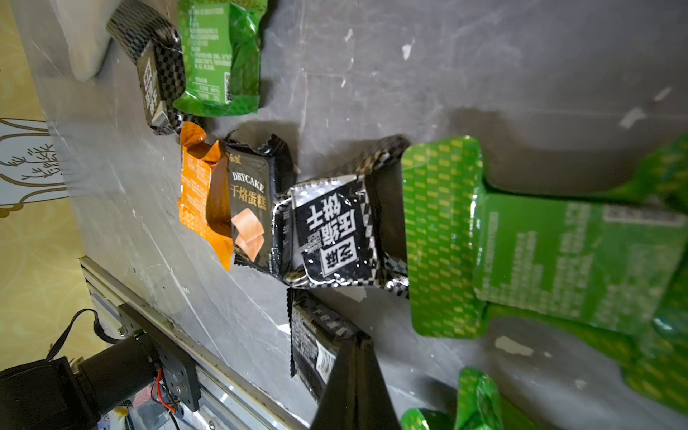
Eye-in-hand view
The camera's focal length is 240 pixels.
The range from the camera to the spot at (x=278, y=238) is 5 in.
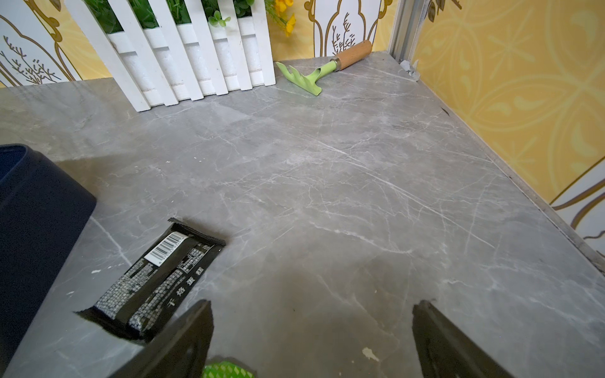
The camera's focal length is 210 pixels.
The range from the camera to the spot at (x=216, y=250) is 7 in.
